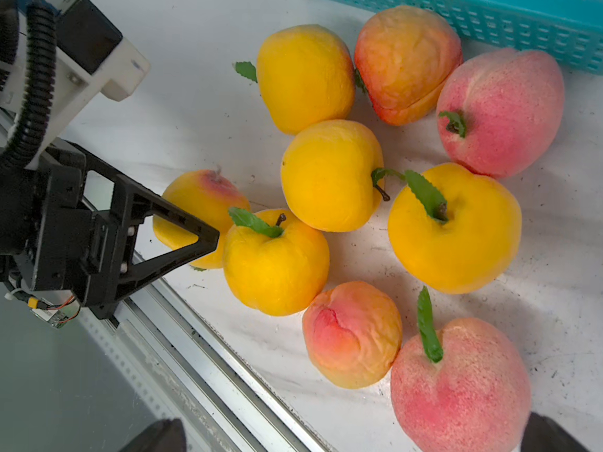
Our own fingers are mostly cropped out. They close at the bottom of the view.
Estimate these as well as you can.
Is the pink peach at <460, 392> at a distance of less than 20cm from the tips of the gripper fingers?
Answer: Yes.
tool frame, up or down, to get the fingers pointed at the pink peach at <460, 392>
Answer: Down.
